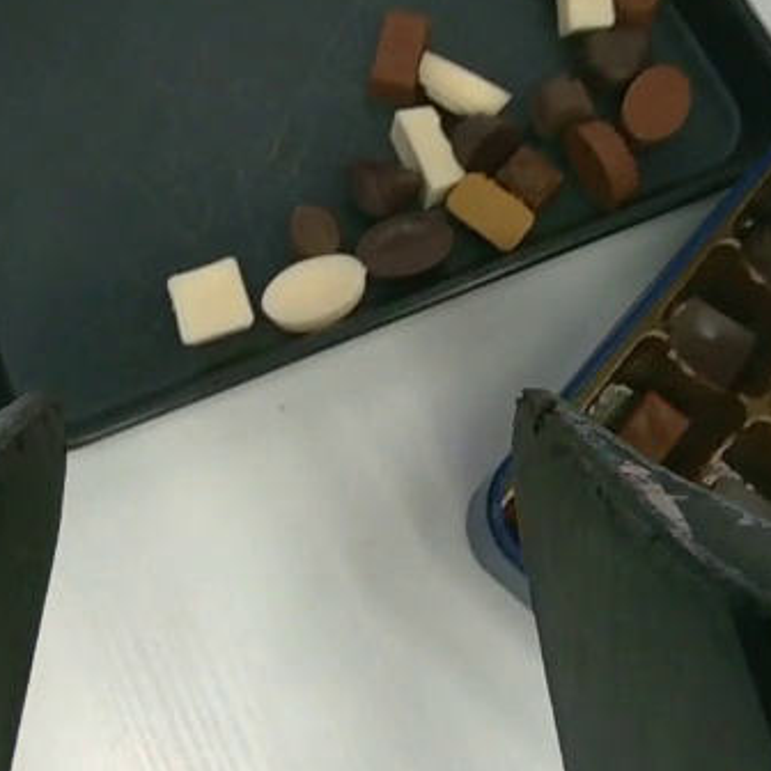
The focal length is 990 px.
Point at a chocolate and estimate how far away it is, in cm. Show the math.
Pixel: (597, 152)
Endpoints: (584, 125), (623, 203)
Apparent span = sqrt((623 - 584)^2 + (203 - 125)^2) = 87 px
Actual span ≈ 3.3 cm
Distance from the camera = focal length * actual span / apparent span = 990 * 3.3 / 87 = 37.6 cm
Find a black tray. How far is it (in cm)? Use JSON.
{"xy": [118, 26], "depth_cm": 43.1}
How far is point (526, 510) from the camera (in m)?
0.137
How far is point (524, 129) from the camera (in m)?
0.404
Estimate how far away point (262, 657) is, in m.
0.344
